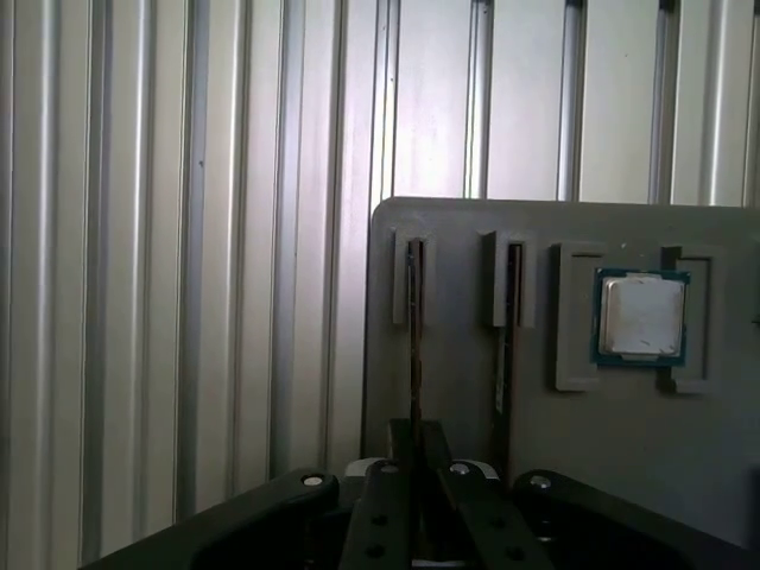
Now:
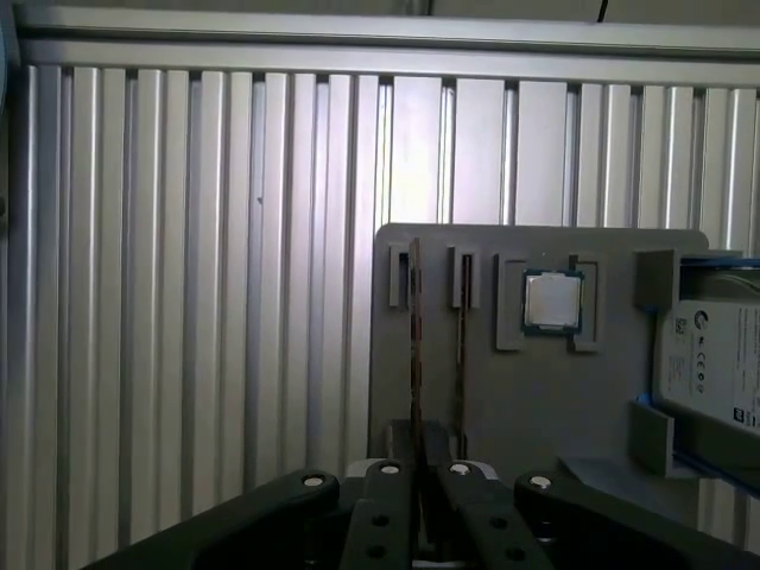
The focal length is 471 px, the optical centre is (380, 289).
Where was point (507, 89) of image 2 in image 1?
[568, 5]
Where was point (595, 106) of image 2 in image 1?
[701, 29]
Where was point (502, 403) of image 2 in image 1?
[561, 469]
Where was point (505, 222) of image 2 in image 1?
[564, 197]
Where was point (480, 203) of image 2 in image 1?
[527, 169]
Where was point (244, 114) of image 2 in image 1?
[178, 35]
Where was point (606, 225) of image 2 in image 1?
[714, 201]
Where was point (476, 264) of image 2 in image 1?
[530, 259]
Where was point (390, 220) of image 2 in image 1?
[393, 192]
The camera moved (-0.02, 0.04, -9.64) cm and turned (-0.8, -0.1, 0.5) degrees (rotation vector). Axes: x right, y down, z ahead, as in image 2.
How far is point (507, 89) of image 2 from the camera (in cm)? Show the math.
Match in image 1: (568, 5)
Lens distortion: small
With the camera's turn undone = (568, 5) rotated by (0.8, 0.1, -0.5) degrees = (568, -6)
Shift in y = -6 - 89 = -95 px
Pixels from centre = -6 - 289 = -295 px
Depth = (focal length * move down - pixels from centre * move ahead) / shift = (471 * 0.04 - (-295) * (-9.64)) / (-95) = (18.84 - 2843.8) / (-95) = -2824.96 / (-95) = 29.7 cm
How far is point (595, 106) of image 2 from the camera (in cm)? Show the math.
Match in image 1: (701, 29)
Lens distortion: small
With the camera's turn undone = (701, 29) rotated by (0.8, 0.1, -0.5) degrees = (702, 17)
Shift in x = 702 - 595 = 107 px
Pixels from centre = 702 - 380 = 322 px
Depth = (focal length * move right - pixels from centre * move ahead) / shift = (471 * (-0.02) - 322 * (-9.64)) / 107 = (-9.42 - (-3104.08)) / 107 = 3094.66 / 107 = 28.9 cm
